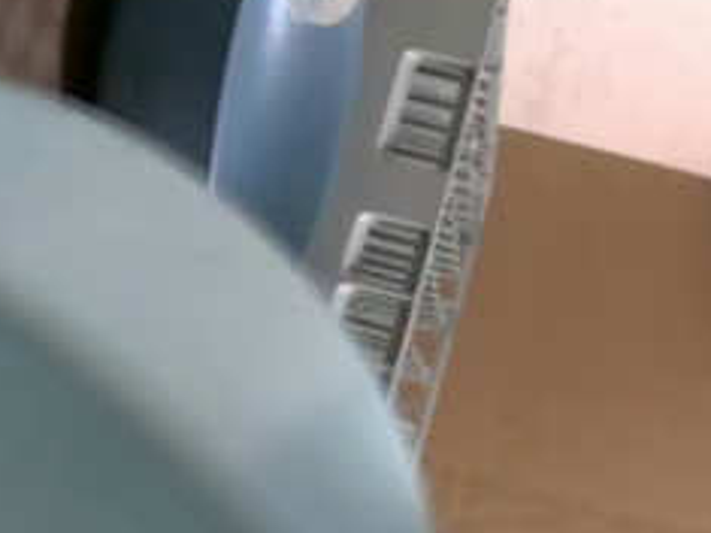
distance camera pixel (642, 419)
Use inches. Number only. 43.2
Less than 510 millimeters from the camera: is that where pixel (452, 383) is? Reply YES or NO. NO
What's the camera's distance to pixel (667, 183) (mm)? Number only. 1133
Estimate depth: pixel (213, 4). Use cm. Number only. 27.9
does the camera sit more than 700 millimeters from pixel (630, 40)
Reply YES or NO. YES
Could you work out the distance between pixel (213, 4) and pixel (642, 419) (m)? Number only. 0.932
